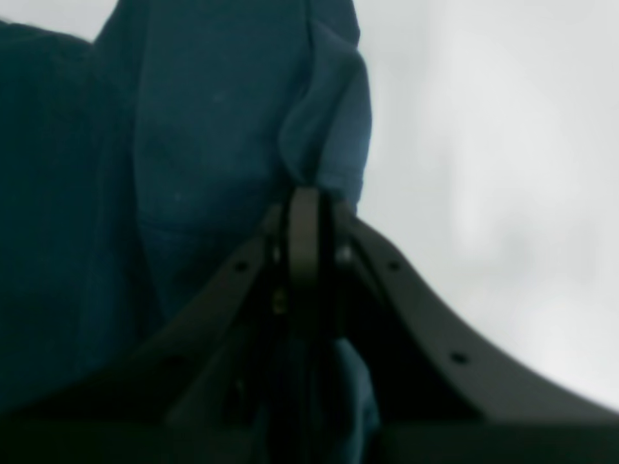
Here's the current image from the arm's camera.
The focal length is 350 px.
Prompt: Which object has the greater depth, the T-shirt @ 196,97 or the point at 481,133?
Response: the point at 481,133

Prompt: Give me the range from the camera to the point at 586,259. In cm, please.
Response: approx. 18.3 cm

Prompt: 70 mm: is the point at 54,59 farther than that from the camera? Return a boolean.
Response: true

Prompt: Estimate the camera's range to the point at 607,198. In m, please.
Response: approx. 0.185 m

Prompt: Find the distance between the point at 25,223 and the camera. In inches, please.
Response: approx. 6.6 in

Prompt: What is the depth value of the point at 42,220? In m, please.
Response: approx. 0.168 m

